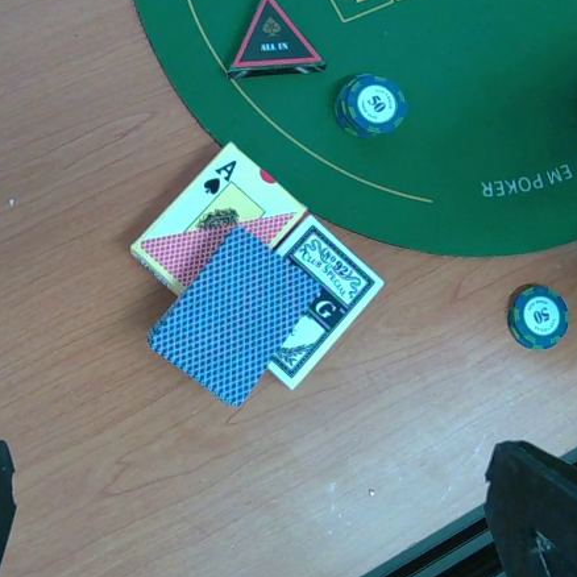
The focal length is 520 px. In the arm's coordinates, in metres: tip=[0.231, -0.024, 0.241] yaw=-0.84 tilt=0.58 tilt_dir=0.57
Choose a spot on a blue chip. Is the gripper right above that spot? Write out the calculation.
Blue chip: pixel (539, 318)
Spot straight below the gripper: (210, 396)
Gap right in the image ≈ 0.220 m
Gap up in the image ≈ 0.050 m
Image right, in the arm's axes = (cos(yaw), sin(yaw)) = (cos(-0.84), sin(-0.84)) = (0.667, -0.745)
Image up, in the arm's axes = (-sin(yaw), cos(yaw)) = (0.745, 0.667)
Move = gap right · image right + gap up · image up = 0.220 · (0.667, -0.745) + 0.050 · (0.745, 0.667) = (0.184, -0.131) m
Goal = tip + move = (0.231, -0.024) + (0.184, -0.131) = (0.415, -0.155) m
Length of the move = √(0.184² + (-0.131)²) = 0.226 m
Lined up (within 0.02 m)? 0.226 ≥ 0.02, so no
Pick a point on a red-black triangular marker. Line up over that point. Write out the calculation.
Red-black triangular marker: pixel (273, 48)
Spot straight below the gripper: (210, 396)
Gap right in the image ≈ 0.039 m
Gap up in the image ≈ 0.229 m
Image right, in the arm's axes = (cos(yaw), sin(yaw)) = (cos(-0.84), sin(-0.84)) = (0.667, -0.745)
Image up, in the arm's axes = (-sin(yaw), cos(yaw)) = (0.745, 0.667)
Move = gap right · image right + gap up · image up = 0.039 · (0.667, -0.745) + 0.229 · (0.745, 0.667) = (0.197, 0.124) m
Goal = tip + move = (0.231, -0.024) + (0.197, 0.124) = (0.428, 0.100) m
Length of the move = √(0.197² + 0.124²) = 0.233 m
Lined up already (within 0.02 m)? 0.233 ≥ 0.02, so no
